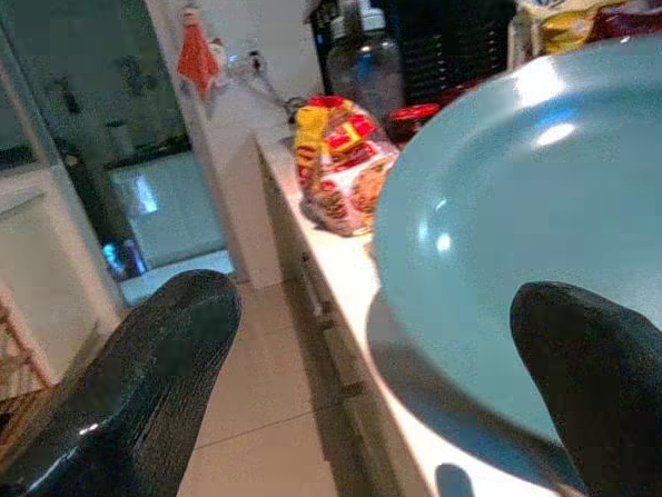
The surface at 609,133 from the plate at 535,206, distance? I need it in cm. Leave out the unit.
5.5
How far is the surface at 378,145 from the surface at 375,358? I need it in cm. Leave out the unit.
28.4
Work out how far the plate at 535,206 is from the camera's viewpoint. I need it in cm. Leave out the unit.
23.2
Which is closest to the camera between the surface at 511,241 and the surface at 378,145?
surface at 511,241
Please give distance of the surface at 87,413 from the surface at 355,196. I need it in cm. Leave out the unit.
41.3
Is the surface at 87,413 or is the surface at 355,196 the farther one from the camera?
surface at 355,196
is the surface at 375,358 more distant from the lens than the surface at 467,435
Yes
